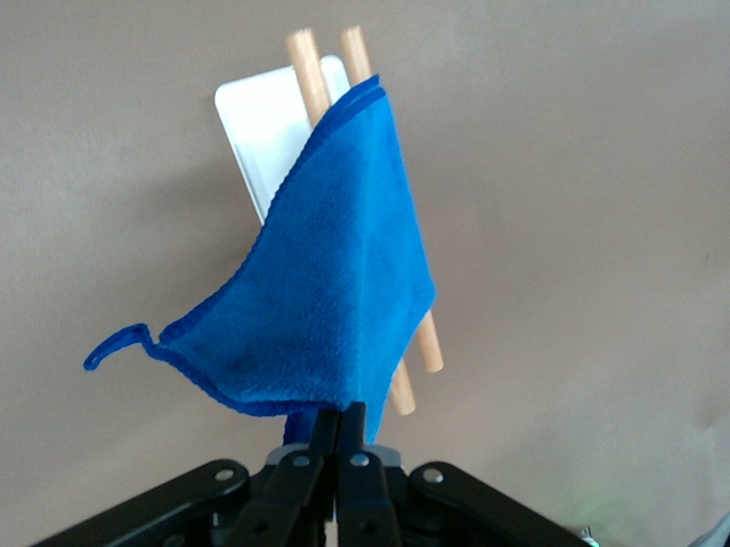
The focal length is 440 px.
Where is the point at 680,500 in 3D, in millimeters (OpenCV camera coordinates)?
(504, 360, 709)

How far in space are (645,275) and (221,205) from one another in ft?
1.708

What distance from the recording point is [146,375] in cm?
35.4

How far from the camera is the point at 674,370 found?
63.1cm

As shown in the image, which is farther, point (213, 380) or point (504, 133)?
point (504, 133)

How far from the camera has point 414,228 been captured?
214 millimetres

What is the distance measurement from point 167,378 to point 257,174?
0.182 meters

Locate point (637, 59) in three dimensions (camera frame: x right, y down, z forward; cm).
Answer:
(29.7, -24.2, 48.5)

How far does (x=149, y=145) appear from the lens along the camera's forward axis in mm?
322

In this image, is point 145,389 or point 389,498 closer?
point 389,498

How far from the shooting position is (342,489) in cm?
10.2

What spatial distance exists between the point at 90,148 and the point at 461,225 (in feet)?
1.046

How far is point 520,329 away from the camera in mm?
499

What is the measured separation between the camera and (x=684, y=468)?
694 mm

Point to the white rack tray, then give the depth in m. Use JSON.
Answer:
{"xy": [268, 127], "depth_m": 0.339}

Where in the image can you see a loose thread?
[115,348]

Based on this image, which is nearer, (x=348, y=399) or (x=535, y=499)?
(x=348, y=399)

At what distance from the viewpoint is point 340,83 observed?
35.3cm

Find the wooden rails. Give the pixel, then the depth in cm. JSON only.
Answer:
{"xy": [306, 58], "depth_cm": 22.3}

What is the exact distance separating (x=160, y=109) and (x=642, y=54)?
502 mm
